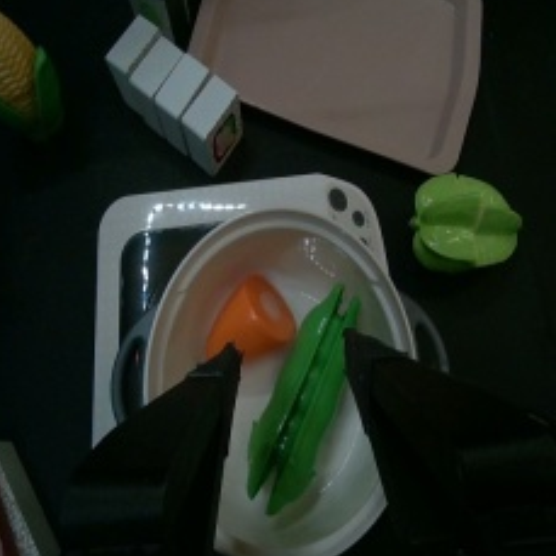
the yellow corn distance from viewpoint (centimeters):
23.0
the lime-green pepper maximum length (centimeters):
6.9
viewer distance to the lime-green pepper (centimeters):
23.2
